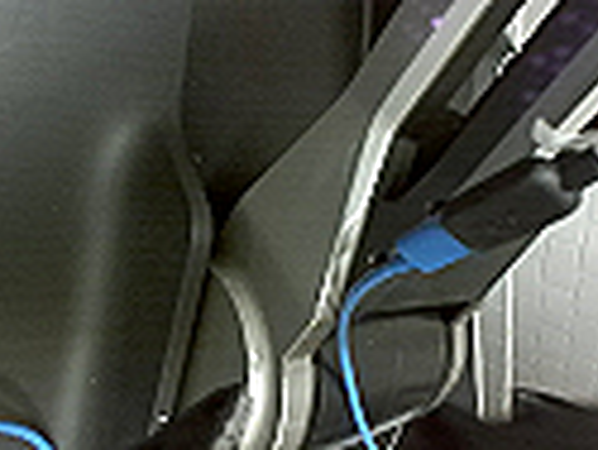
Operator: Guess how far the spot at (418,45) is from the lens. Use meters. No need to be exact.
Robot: 0.17
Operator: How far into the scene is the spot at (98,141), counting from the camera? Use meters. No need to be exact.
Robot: 0.20
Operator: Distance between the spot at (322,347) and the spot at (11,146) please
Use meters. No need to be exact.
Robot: 0.16
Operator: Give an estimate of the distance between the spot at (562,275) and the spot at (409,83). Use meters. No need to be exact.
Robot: 1.14
